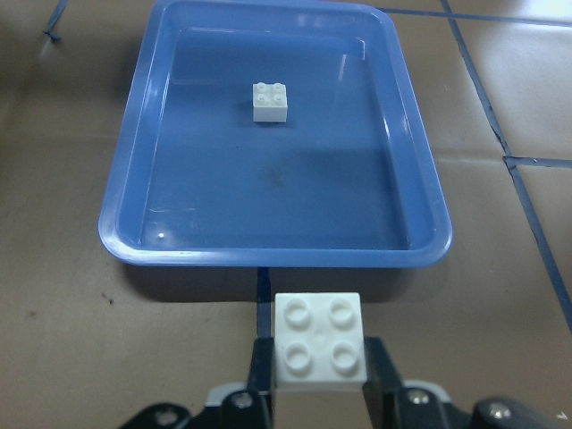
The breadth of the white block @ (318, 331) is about 31 mm.
